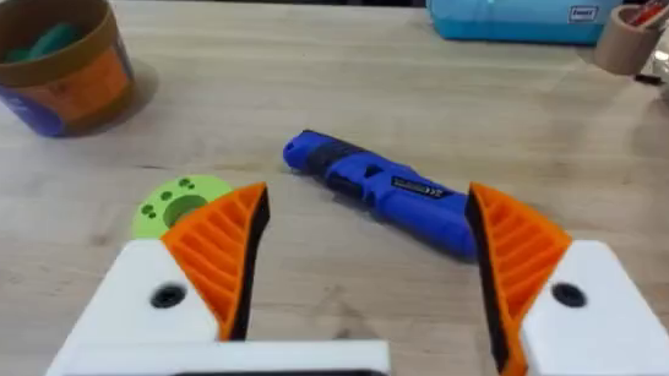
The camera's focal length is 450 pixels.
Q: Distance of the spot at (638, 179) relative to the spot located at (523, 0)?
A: 8.5 in
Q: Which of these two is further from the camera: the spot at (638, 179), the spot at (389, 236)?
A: the spot at (638, 179)
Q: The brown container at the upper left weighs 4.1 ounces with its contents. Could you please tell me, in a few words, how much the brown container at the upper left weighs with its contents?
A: 4.1 ounces
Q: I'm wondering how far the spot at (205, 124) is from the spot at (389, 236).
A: 9.2 in
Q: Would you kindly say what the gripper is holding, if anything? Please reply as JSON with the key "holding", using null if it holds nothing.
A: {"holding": null}
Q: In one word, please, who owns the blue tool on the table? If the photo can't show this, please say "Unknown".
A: Unknown
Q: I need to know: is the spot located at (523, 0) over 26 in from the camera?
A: no
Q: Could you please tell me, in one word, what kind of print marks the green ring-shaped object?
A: Paw
